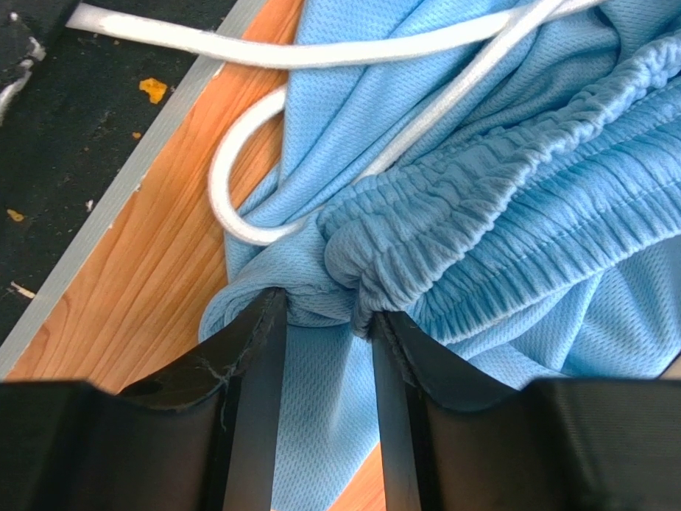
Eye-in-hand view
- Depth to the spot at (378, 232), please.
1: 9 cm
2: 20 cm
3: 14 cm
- 3: 14 cm
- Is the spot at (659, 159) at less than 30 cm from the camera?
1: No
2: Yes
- 2: Yes
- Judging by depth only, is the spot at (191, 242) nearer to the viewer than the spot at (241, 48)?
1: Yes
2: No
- 2: No
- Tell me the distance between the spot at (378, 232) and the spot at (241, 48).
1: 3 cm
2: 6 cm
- 2: 6 cm
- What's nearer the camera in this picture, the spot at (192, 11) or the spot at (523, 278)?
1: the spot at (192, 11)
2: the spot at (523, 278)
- 1: the spot at (192, 11)
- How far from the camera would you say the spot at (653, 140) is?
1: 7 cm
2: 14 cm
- 2: 14 cm
